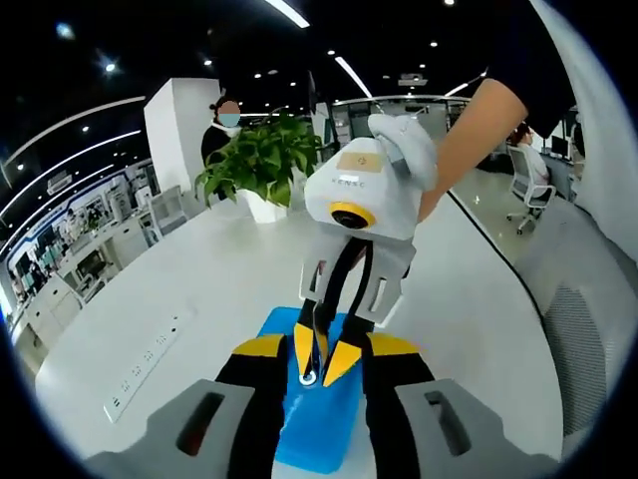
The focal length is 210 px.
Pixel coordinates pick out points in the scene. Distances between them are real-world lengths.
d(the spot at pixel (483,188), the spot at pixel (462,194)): 2.2 ft
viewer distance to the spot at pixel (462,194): 8.9 ft
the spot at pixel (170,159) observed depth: 7.7 ft
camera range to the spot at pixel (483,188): 9.2 ft
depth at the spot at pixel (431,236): 1.4 ft
